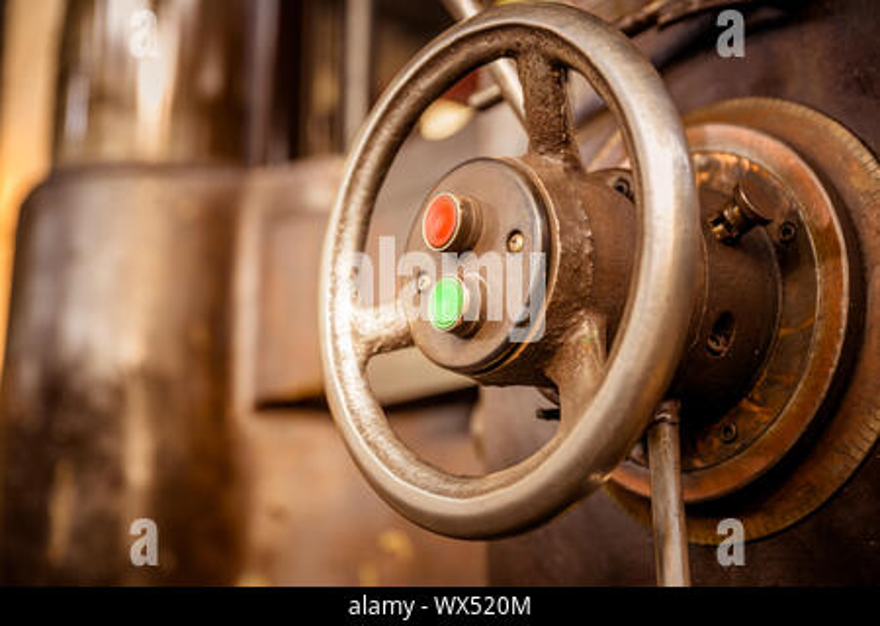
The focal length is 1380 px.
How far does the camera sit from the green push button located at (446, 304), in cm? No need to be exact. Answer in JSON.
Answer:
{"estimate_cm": 55}
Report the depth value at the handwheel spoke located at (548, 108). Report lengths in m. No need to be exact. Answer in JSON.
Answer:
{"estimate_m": 0.56}
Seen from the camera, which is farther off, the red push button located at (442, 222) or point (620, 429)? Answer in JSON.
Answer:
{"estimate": "red push button located at (442, 222)"}
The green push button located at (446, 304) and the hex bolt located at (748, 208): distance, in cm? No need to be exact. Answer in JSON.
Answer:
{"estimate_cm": 14}
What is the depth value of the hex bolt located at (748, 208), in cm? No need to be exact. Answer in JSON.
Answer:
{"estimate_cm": 59}
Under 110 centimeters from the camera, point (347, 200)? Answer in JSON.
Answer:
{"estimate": true}
